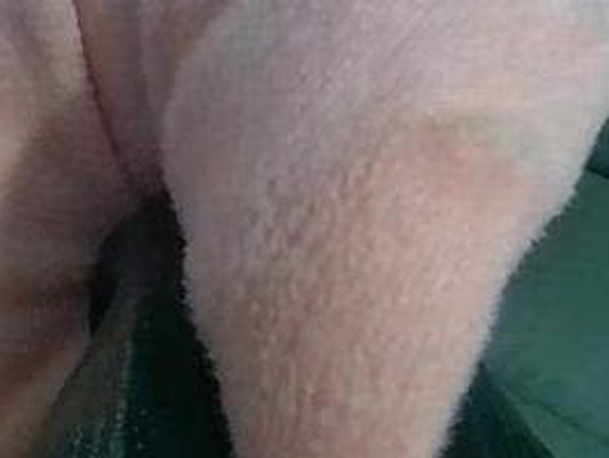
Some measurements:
Q: The pillow at pixel (x=359, y=93) is how far from the camera (cm)?
A: 6.3 cm
Q: Ranking pixel (x=511, y=422) and pixel (x=60, y=157) by distance from the camera, which comes out farther?
A: pixel (x=60, y=157)
Q: For this image, determine the depth of pixel (x=233, y=387). Answer in cm.
A: 6.2 cm
Q: Measure the straight-line distance from pixel (x=233, y=387) to the pillow at pixel (x=359, y=93). Answer in cm.
A: 2.1 cm
